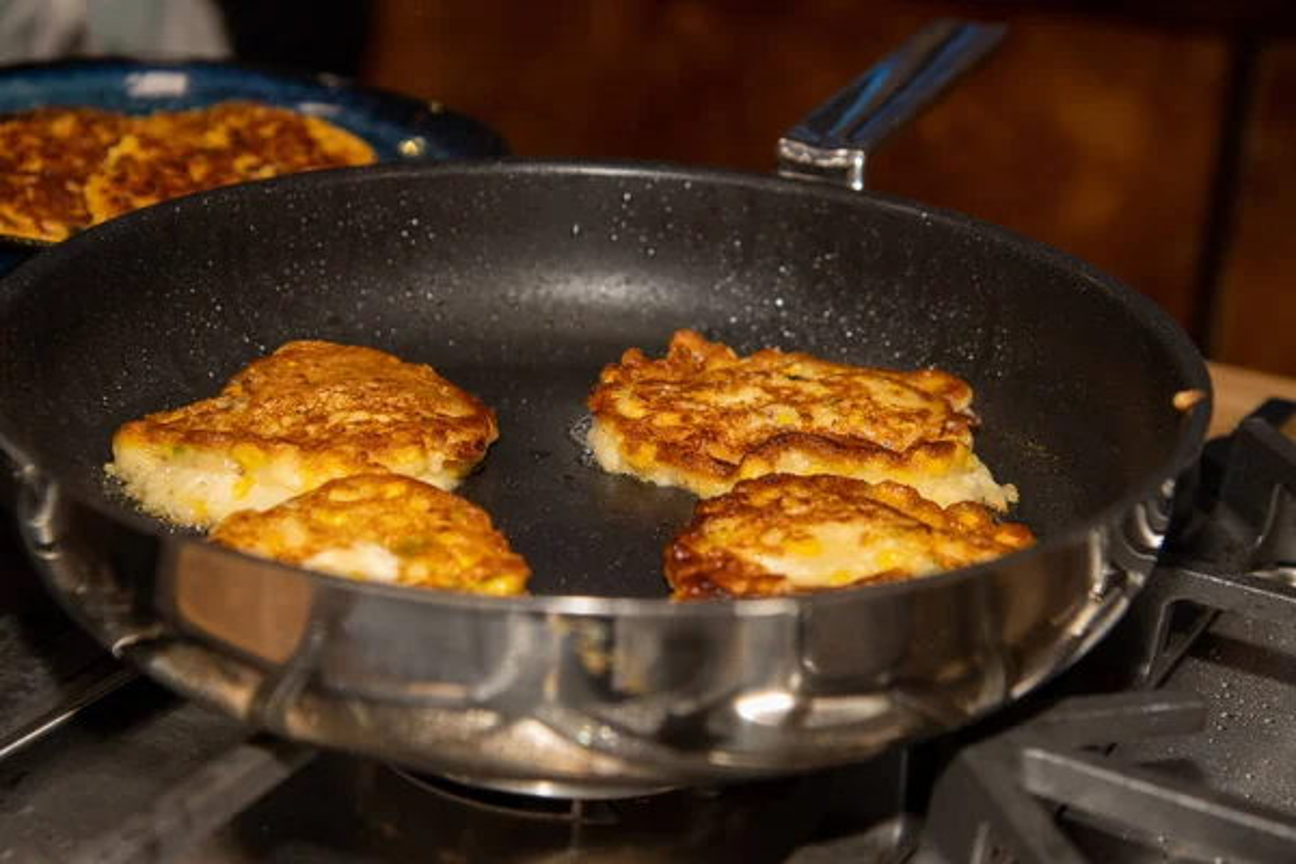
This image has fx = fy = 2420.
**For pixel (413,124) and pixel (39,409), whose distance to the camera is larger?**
pixel (413,124)

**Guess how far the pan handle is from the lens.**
Its depth is about 77.5 cm.

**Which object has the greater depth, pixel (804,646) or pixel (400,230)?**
Pixel (400,230) lies farther out.

